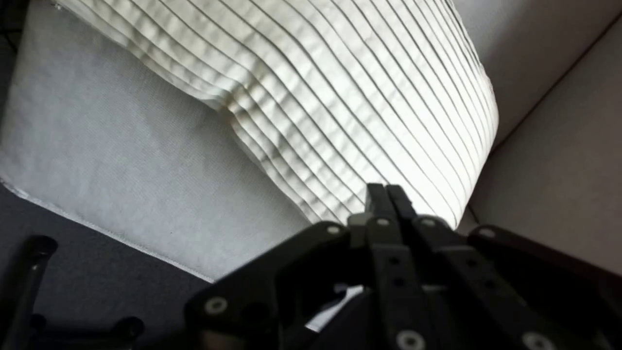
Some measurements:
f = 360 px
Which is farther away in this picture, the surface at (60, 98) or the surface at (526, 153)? the surface at (526, 153)
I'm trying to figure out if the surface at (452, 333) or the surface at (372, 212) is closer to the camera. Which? the surface at (452, 333)
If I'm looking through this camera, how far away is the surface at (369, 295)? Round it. ~9 cm
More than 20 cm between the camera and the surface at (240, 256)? yes
